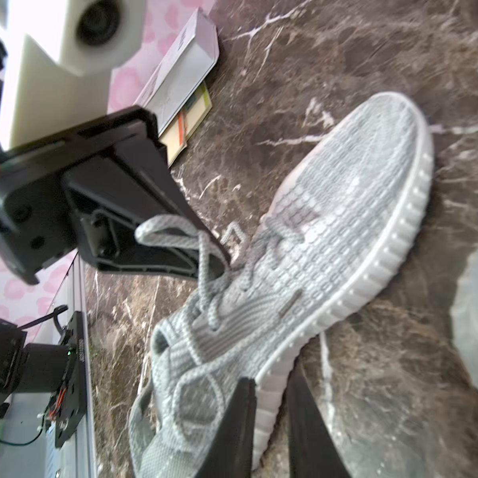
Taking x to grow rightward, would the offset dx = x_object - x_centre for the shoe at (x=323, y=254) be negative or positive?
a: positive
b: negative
a
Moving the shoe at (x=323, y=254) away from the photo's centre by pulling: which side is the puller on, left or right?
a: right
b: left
a
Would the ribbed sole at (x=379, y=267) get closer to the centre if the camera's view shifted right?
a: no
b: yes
b
